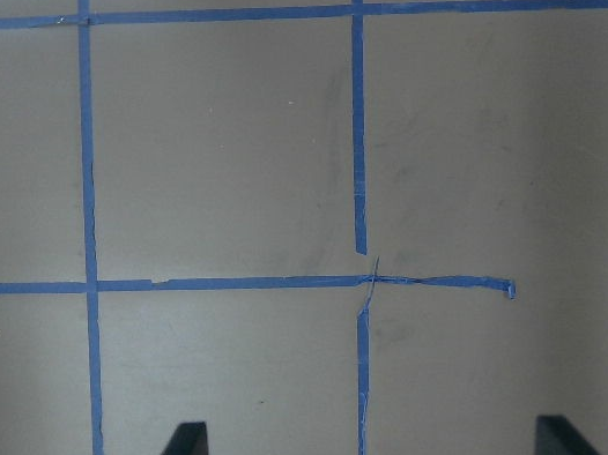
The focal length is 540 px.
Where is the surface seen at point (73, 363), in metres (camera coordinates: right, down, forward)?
(-0.211, 0.125, 0.498)

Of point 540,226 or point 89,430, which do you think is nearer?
point 540,226

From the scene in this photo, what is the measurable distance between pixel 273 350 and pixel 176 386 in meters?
0.10

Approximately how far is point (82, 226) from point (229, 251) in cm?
13.5

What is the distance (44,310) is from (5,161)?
0.14 metres

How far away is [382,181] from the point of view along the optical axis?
0.47 meters

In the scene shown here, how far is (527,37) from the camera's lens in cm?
46.0

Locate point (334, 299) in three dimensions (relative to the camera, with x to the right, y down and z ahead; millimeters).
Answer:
(28, 65, 479)

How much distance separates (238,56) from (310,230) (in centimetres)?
16.6

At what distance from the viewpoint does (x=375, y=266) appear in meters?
0.48

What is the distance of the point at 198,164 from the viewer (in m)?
0.48

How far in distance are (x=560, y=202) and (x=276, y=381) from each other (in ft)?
0.98

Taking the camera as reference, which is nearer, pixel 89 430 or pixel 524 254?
pixel 524 254

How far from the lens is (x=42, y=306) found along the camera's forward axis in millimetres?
498

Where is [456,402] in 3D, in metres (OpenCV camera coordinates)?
(0.137, 0.158, 0.474)

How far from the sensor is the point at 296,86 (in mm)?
476

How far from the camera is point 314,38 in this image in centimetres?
47.4

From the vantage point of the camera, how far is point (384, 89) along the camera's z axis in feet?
1.54

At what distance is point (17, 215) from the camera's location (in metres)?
0.50

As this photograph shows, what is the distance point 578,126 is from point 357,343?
27.2 centimetres
